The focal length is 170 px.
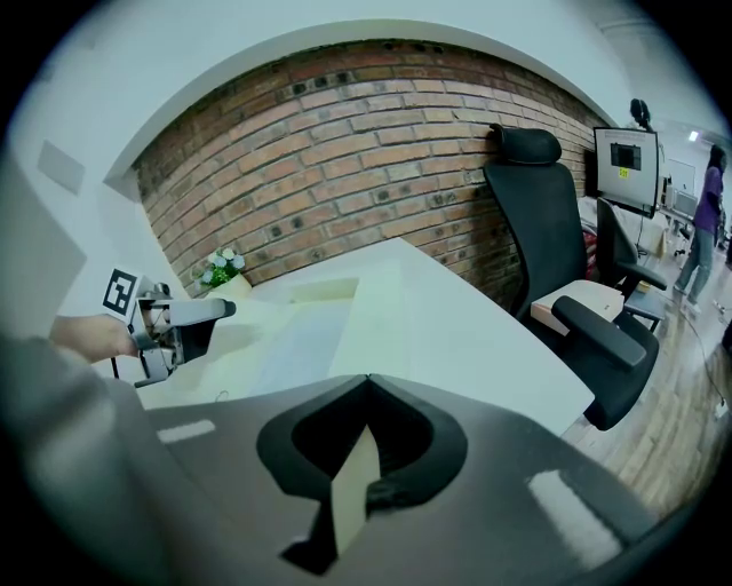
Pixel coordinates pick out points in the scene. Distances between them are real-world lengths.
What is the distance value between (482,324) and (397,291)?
0.386 ft

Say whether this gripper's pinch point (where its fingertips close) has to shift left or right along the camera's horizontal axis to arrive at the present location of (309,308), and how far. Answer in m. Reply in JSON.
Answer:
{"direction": "left", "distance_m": 0.112}

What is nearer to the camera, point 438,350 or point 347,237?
point 438,350

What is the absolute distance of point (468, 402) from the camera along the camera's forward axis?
6.3cm

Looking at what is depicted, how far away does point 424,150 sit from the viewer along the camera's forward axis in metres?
0.46

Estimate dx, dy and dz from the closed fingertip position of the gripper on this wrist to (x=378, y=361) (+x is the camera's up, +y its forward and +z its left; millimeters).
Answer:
(-5, 27, -14)

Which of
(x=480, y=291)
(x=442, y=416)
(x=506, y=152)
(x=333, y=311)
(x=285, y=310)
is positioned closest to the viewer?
(x=442, y=416)

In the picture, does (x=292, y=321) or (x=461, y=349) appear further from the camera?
(x=292, y=321)

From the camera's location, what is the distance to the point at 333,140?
41.4 centimetres

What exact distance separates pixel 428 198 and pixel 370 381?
0.61m

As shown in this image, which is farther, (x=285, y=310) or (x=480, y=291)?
(x=480, y=291)

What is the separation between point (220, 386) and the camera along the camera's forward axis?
0.20 m

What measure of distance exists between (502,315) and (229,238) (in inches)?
29.43

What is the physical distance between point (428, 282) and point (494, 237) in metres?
0.60

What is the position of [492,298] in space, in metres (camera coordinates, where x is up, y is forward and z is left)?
(-0.050, 0.819, -0.668)

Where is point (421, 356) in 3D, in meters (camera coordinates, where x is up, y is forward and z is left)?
(-0.078, 0.187, -0.060)

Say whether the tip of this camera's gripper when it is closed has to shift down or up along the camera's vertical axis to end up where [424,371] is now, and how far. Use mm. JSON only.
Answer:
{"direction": "down", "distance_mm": 35}

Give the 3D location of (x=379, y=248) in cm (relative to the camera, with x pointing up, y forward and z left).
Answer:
(12.6, 53.4, -3.2)

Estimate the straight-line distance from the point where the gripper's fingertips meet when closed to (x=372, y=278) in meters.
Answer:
0.15

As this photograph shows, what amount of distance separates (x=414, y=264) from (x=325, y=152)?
42.5 centimetres

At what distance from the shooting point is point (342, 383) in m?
0.09

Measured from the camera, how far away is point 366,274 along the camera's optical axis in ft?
0.85

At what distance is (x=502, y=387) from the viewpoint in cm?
12.5

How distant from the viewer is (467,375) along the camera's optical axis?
0.15 m

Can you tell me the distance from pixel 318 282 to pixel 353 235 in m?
0.30

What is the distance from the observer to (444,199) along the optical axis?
54.5 centimetres

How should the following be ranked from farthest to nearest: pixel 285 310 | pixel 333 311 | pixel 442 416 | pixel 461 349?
pixel 285 310, pixel 333 311, pixel 461 349, pixel 442 416
